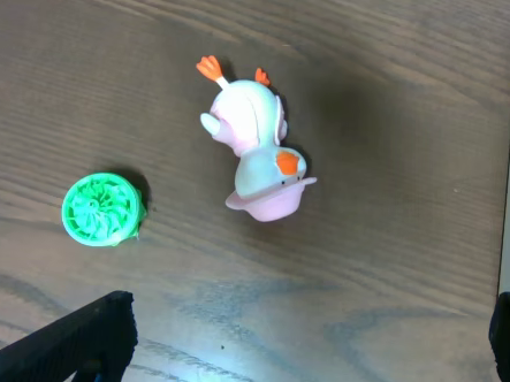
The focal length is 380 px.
### Is the green round toy less than 0.3m away from the gripper tips or not? True or false?
true

